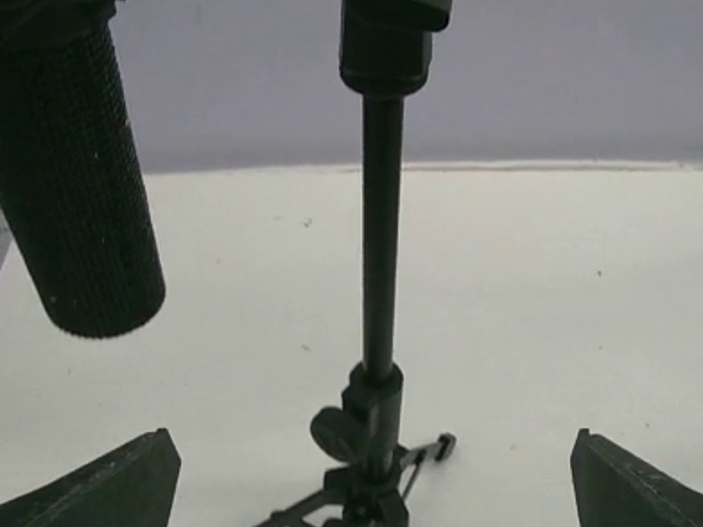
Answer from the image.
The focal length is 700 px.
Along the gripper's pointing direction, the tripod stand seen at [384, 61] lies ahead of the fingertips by 68 mm.
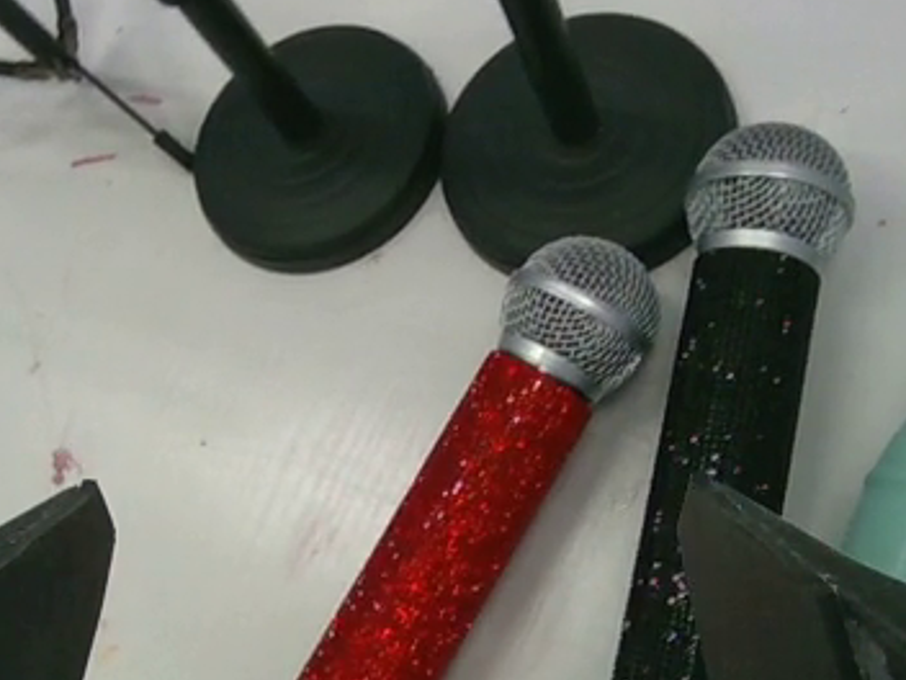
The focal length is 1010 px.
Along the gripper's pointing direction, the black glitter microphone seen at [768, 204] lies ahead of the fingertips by 151 mm.
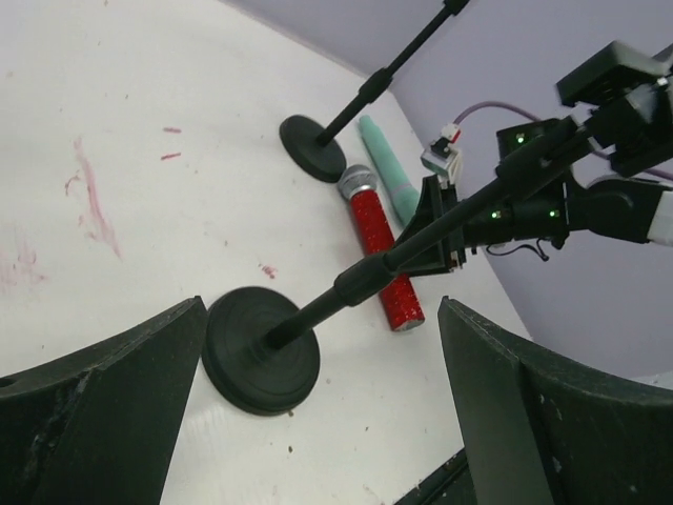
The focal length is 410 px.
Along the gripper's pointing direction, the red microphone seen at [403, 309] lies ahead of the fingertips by 176 mm.
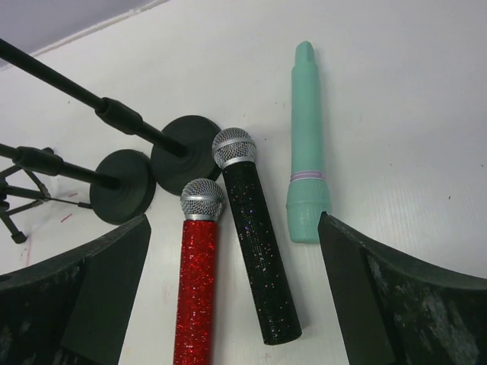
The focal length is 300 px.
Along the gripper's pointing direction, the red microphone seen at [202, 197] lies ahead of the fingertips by 118 mm.
